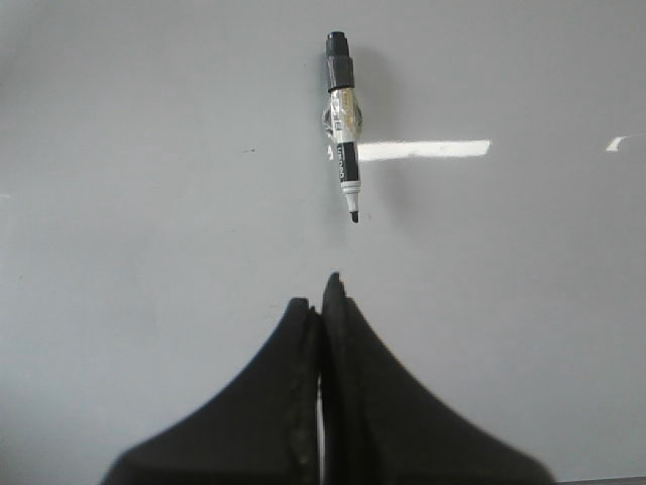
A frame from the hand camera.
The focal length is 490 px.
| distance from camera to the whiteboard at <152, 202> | 37.2 cm |
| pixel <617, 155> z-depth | 38.9 cm |
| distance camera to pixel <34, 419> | 37.6 cm |
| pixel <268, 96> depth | 37.3 cm |
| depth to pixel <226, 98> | 37.1 cm |
